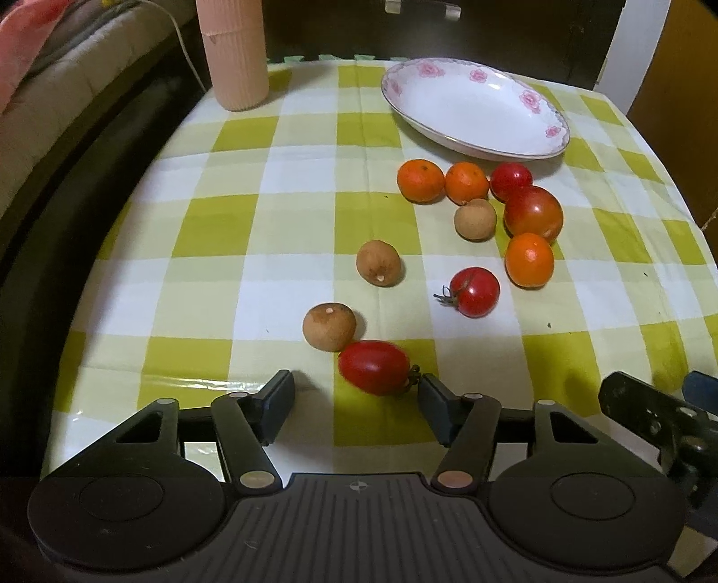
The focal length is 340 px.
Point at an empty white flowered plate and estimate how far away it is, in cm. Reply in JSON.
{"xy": [471, 107], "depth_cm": 28.3}
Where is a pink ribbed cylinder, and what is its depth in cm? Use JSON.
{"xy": [234, 54], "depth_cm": 22.1}
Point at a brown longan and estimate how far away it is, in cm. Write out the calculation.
Position in the image: (328, 326)
Edges: (302, 327), (356, 327)
Size in pixels = 356 - 302 = 54 px
True size ~ 2.6 cm
Distance = focal length * true size / size in pixels = 340 * 2.6 / 54 = 16.4 cm
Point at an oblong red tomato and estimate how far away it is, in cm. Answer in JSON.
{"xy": [374, 367], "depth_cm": 14.9}
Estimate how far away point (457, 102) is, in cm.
28.5
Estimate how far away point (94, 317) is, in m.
0.172
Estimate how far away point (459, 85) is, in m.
0.294
